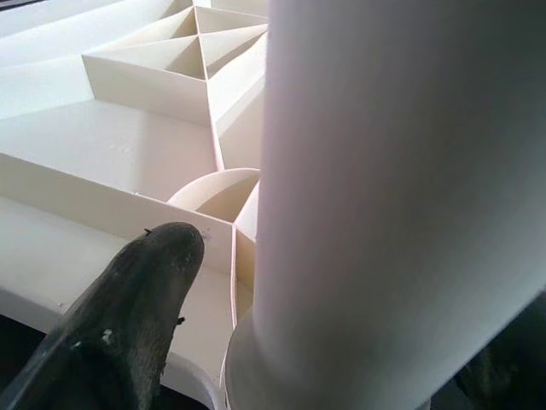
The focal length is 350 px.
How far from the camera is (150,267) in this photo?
7.1 centimetres

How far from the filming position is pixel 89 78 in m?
0.29

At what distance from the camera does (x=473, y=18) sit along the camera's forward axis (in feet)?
0.12

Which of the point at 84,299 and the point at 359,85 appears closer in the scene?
the point at 359,85

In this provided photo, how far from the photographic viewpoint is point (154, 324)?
0.220ft

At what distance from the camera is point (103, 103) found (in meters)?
0.27

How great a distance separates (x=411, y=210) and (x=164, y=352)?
0.05m

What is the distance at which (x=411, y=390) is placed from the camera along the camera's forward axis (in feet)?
0.21

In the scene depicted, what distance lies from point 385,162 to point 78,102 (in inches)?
11.28

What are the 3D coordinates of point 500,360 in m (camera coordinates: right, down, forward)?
(0.041, 0.029, 0.062)

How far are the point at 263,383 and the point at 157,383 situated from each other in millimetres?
20

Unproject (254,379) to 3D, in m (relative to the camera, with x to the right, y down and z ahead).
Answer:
(-0.004, 0.036, 0.069)

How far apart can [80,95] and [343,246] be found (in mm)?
288

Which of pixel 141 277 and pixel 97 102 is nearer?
pixel 141 277

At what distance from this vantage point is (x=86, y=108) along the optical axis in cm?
26.4

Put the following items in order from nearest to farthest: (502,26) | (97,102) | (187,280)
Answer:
(502,26) → (187,280) → (97,102)

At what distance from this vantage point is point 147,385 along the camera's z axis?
0.205ft

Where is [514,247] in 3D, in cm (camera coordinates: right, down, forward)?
(3.7, 0.7, 5.2)

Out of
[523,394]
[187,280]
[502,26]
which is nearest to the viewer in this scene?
[502,26]

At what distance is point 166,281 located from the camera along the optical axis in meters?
0.07

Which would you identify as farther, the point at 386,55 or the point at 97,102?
the point at 97,102
